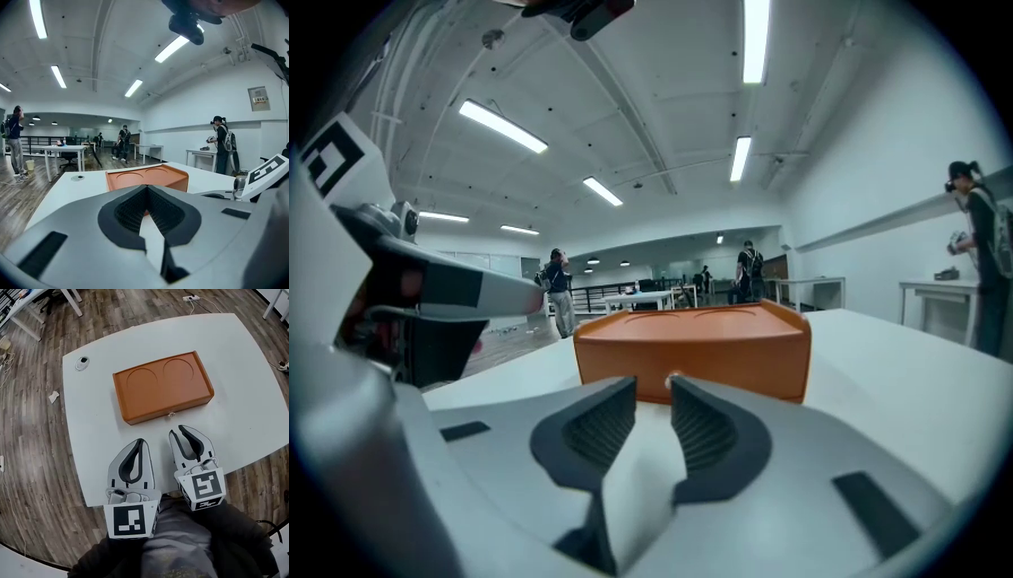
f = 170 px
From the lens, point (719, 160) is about 2.71 meters away.
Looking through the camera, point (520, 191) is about 3.28 meters away.
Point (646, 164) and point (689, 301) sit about 3.12 meters from each other.
